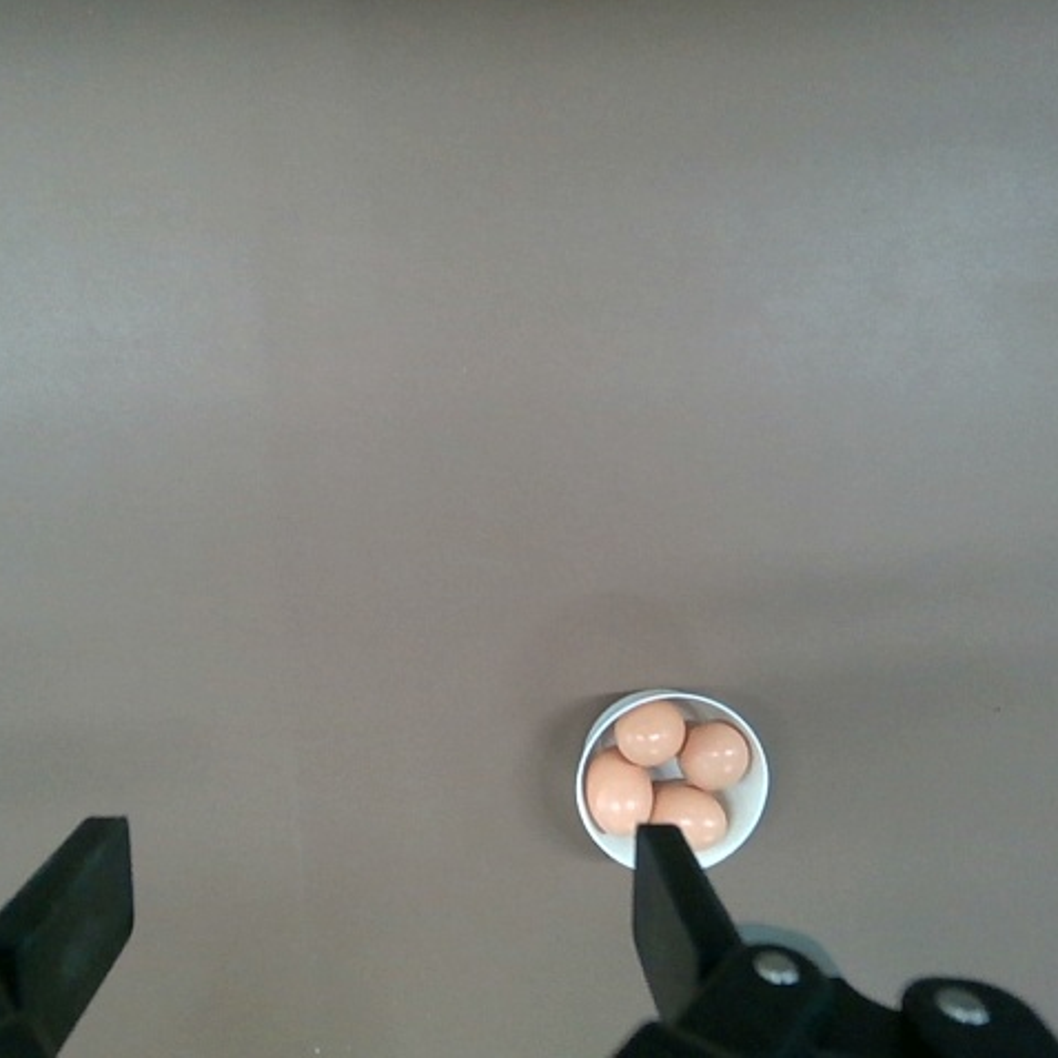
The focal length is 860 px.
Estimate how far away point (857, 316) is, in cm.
53.3
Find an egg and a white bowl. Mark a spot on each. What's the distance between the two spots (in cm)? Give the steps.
Egg: at (615, 786), depth ≈ 52.4 cm
White bowl: at (744, 801), depth ≈ 53.3 cm
Offset in the image plane ≈ 8.3 cm
Depth offset = 53.3 - 52.4 = 0.9 cm
Straight-line distance = sqrt(offset in the image plane^2 + depth offset^2) = sqrt(8.3^2 + 0.9^2) = 8.3 cm
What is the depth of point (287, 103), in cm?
51.9
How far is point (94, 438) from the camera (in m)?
0.545
